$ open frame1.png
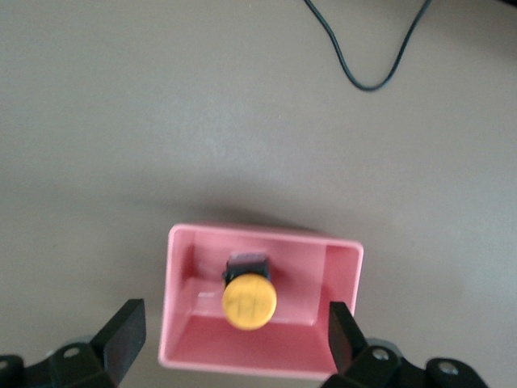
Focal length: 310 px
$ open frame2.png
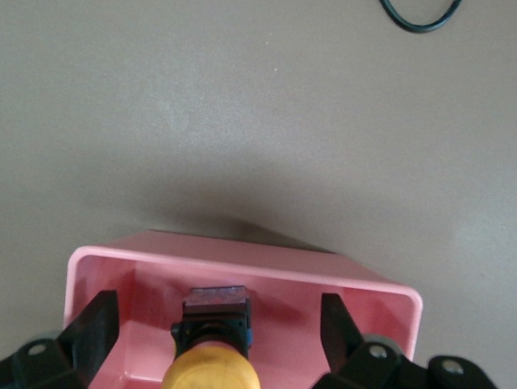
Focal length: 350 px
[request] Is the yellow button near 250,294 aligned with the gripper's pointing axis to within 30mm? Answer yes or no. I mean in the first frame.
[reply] Yes
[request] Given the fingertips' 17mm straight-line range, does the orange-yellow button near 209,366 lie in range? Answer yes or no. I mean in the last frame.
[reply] No
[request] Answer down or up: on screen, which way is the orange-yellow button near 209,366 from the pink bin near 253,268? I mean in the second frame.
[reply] Down
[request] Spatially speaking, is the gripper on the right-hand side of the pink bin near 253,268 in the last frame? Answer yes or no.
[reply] No
